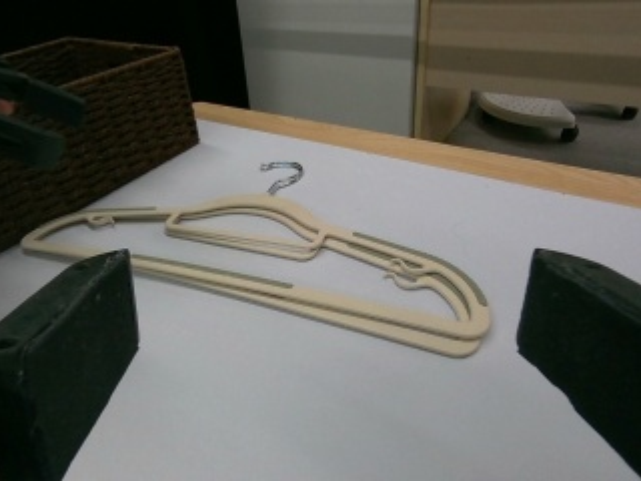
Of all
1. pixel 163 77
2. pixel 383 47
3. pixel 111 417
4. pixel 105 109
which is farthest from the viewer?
pixel 383 47

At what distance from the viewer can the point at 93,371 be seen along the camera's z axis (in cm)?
7.7

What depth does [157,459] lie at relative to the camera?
9.06 inches

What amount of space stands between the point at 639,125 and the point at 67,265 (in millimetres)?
2165

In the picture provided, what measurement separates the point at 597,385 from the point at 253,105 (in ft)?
6.03

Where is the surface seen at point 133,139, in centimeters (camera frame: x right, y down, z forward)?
(-21.3, -11.5, 47.8)

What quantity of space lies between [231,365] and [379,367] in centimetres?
9.4

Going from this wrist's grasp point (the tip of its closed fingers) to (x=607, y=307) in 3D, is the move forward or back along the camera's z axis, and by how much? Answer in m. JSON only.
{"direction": "back", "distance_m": 0.036}

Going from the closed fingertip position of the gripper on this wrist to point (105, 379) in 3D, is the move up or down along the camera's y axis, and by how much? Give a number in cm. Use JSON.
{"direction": "down", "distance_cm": 2.1}

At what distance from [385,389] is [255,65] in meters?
1.65

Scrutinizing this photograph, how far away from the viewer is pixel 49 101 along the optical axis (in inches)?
12.05

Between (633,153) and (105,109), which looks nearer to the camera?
(105,109)

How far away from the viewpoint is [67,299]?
7.2 centimetres

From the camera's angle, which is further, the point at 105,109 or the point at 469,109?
the point at 469,109

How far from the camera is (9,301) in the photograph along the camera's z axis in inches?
13.39

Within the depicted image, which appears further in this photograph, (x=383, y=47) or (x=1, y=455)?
(x=383, y=47)

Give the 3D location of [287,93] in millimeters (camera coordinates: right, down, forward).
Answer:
(-133, -579, 1706)

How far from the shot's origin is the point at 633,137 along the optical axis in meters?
1.78

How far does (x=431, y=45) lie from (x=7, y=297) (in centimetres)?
144.5

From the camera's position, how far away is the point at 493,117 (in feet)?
6.62

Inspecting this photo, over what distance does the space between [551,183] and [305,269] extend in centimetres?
28.4

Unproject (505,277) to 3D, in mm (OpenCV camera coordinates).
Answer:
(135, 27, 329)

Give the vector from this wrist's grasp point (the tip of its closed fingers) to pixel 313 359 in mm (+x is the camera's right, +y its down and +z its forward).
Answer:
(-5, 70, 167)

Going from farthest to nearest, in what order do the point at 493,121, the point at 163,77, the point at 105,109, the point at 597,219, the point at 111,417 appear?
the point at 493,121, the point at 163,77, the point at 105,109, the point at 597,219, the point at 111,417

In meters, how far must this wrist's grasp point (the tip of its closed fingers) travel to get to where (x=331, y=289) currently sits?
0.22

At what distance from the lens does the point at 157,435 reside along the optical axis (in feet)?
0.79

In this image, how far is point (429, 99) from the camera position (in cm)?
159.9
